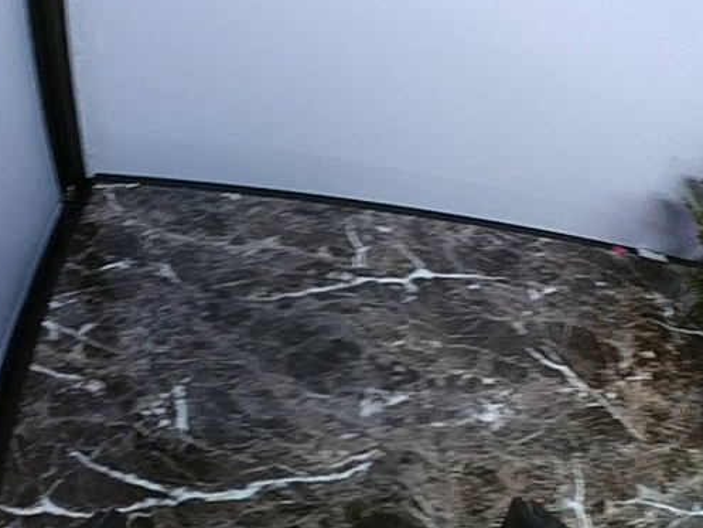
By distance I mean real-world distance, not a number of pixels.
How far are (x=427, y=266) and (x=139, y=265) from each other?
0.290m

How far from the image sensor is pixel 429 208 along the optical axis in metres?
0.597

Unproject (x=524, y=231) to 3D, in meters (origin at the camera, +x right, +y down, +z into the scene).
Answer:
(0.228, -0.044, 0.614)

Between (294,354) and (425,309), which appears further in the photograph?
(425,309)

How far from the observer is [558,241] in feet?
1.975

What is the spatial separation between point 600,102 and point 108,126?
1.804 ft

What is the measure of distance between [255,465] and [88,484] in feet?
0.409

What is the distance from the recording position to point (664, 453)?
42.2 centimetres

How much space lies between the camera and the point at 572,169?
0.563m

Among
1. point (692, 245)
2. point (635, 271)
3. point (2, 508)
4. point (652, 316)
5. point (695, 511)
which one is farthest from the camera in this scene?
point (692, 245)

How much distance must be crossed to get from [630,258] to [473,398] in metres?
0.387

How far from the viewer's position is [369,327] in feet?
1.435

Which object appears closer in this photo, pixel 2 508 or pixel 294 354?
pixel 2 508

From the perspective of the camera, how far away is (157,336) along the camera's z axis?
37.7 cm

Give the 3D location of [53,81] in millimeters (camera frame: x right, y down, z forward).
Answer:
(-286, -182, 387)

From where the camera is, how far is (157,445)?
319mm

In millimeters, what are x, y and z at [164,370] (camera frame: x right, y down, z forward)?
(-148, 84, 359)

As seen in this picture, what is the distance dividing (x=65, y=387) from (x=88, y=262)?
5.05 inches

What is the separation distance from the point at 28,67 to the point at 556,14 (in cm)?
50.9

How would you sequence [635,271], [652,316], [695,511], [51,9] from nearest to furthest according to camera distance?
[51,9]
[695,511]
[652,316]
[635,271]

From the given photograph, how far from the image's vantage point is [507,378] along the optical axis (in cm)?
43.8

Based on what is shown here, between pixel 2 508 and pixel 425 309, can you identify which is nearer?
pixel 2 508

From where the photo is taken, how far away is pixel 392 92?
0.473 m
